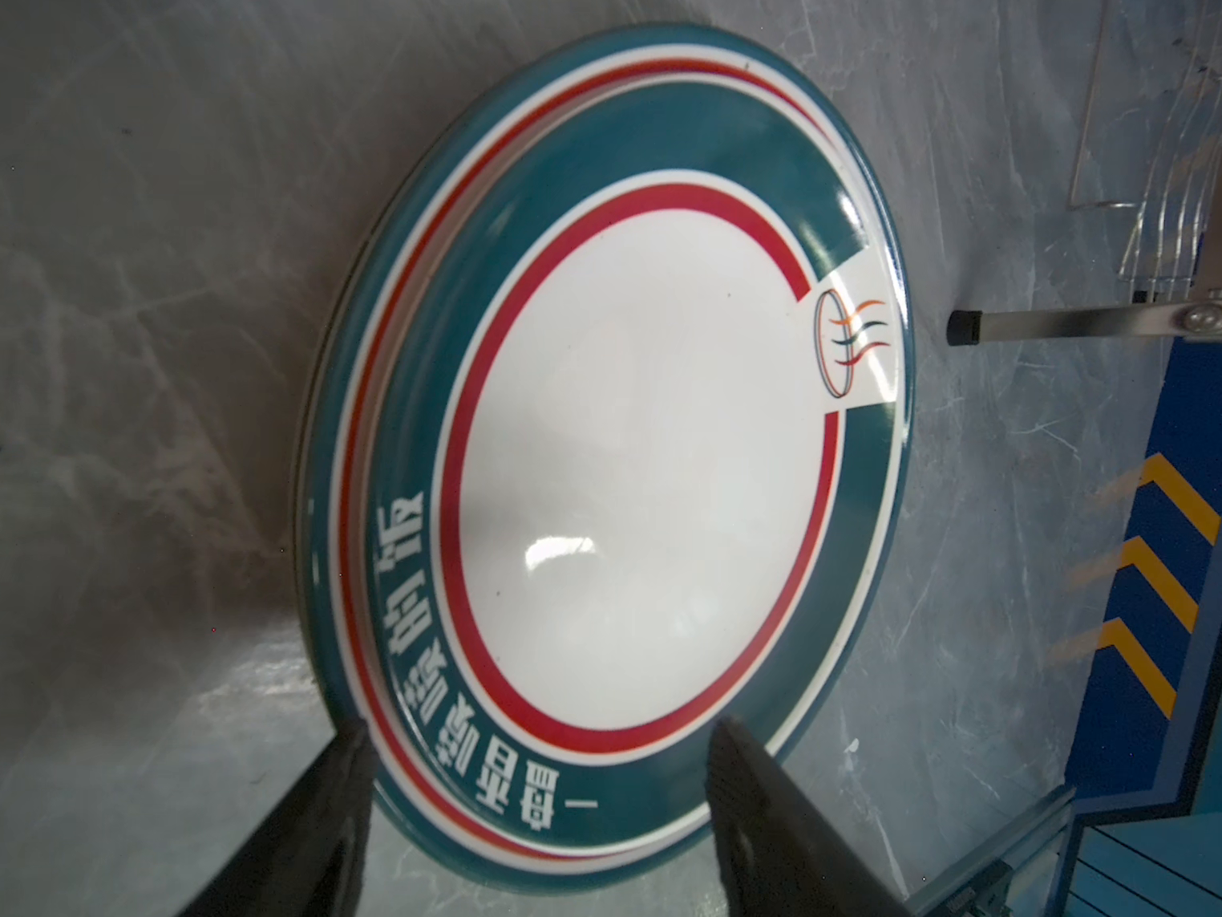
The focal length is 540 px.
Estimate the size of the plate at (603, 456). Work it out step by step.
Real size ≈ 17.7 cm
Edge pixels: (497, 885), (706, 29)
Size in pixels = √((706 − 497)² + (885 − 29)²) = 881 px
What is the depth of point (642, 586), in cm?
14.9
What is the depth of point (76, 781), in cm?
10.1
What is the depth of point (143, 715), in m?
0.105
